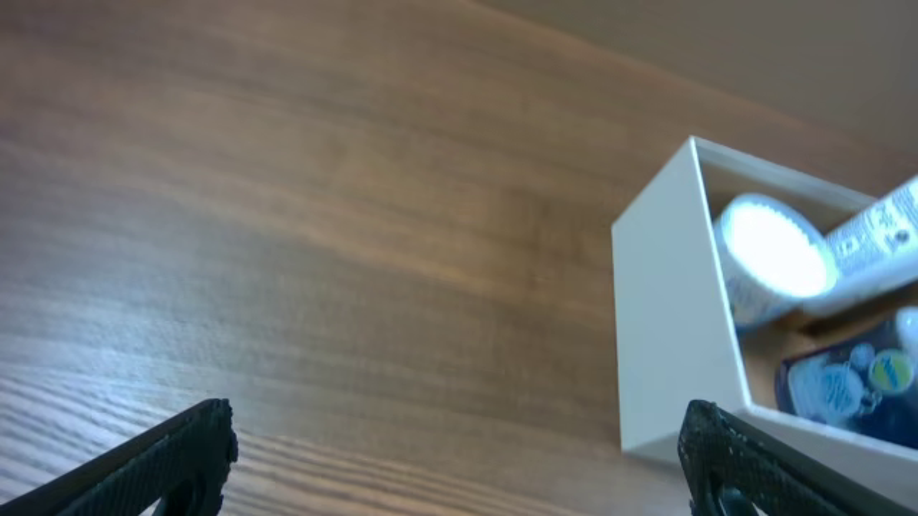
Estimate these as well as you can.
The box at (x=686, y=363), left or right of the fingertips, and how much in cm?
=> right by 12.4 centimeters
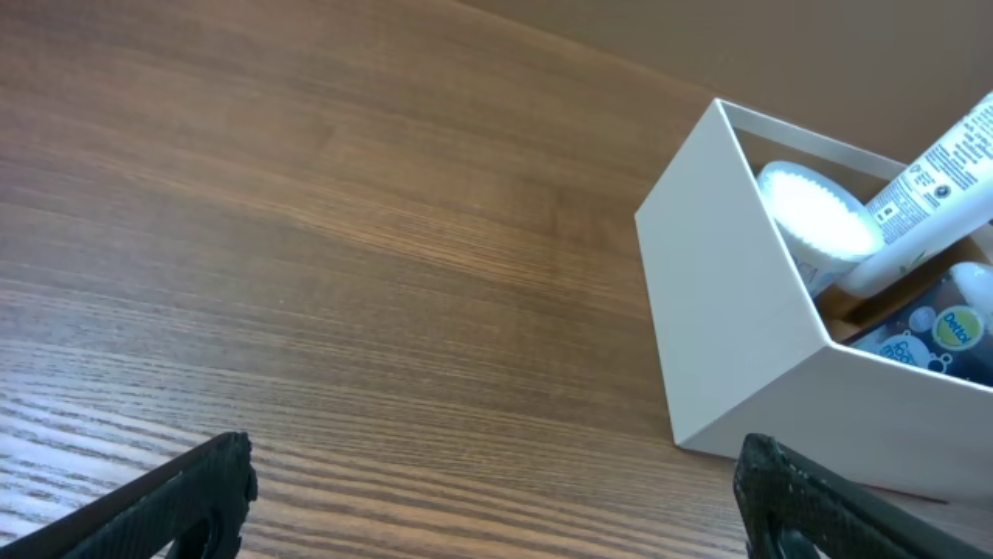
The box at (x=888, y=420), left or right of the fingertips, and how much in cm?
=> right by 17.6 centimeters
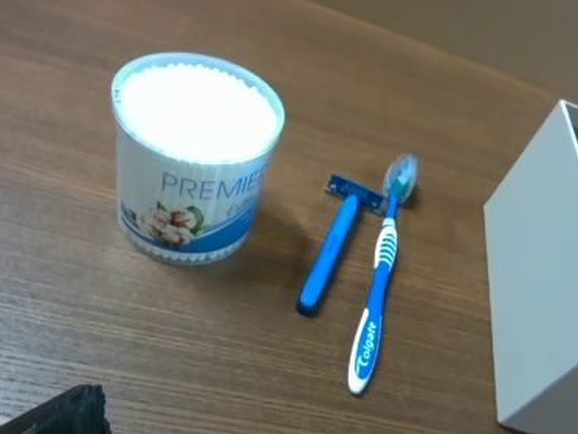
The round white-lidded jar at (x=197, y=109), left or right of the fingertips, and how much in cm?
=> left by 7.3 centimeters
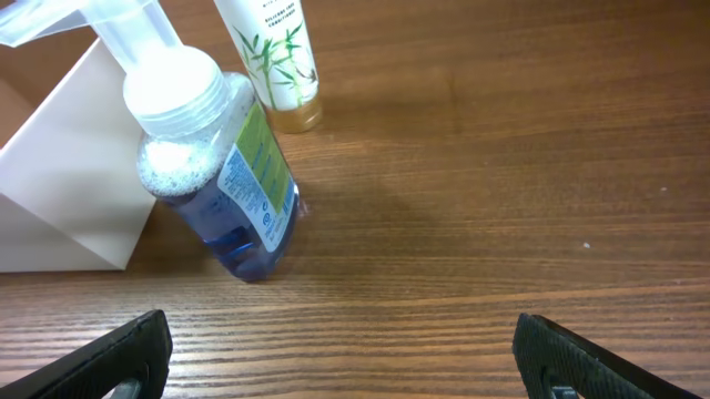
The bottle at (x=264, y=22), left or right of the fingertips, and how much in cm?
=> left by 5.8 centimeters
